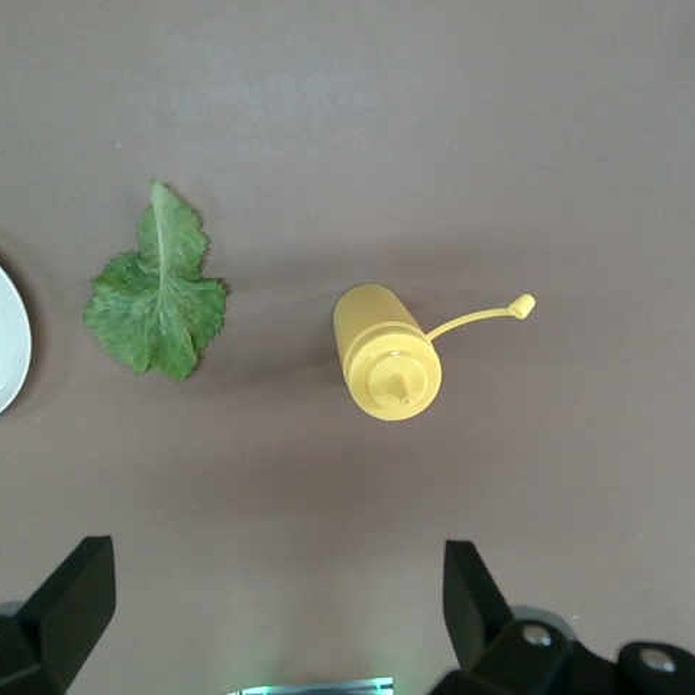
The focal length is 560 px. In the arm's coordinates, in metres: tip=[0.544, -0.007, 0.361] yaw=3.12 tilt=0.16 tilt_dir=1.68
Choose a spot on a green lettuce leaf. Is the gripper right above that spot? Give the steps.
Green lettuce leaf: at (152, 312)
Where the gripper would land: (297, 305)
Gap right in the image ≈ -0.127 m
Gap up in the image ≈ 0.000 m
Image right, in the arm's axes = (cos(yaw), sin(yaw)) = (cos(3.12), sin(3.12)) = (-1.000, 0.022)
Image up, in the arm's axes = (-sin(yaw), cos(yaw)) = (-0.022, -1.000)
Move = gap right * image right + gap up * image up = -0.127 * (-1.000, 0.022) + 0.000 * (-0.022, -1.000) = (0.127, -0.003) m
Target = tip + move = (0.544, -0.007) + (0.127, -0.003) = (0.671, -0.010) m
Distance to move = sqrt(0.127^2 + (-0.003)^2) = 0.127 m
Lined up (within 0.02 m)? 0.127 >= 0.02, so no
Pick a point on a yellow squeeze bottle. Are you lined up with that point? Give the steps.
Yellow squeeze bottle: at (391, 362)
Where the gripper would land: (297, 305)
Gap right in the image ≈ 0.062 m
Gap up in the image ≈ -0.004 m
Image right, in the arm's axes = (cos(yaw), sin(yaw)) = (cos(3.12), sin(3.12)) = (-1.000, 0.022)
Image up, in the arm's axes = (-sin(yaw), cos(yaw)) = (-0.022, -1.000)
Move = gap right * image right + gap up * image up = 0.062 * (-1.000, 0.022) + (-0.004) * (-0.022, -1.000) = (-0.062, 0.005) m
Target = tip + move = (0.544, -0.007) + (-0.062, 0.005) = (0.482, -0.002) m
Distance to move = sqrt((-0.062)^2 + 0.005^2) = 0.062 m
Lined up (within 0.02 m)? 0.062 >= 0.02, so no
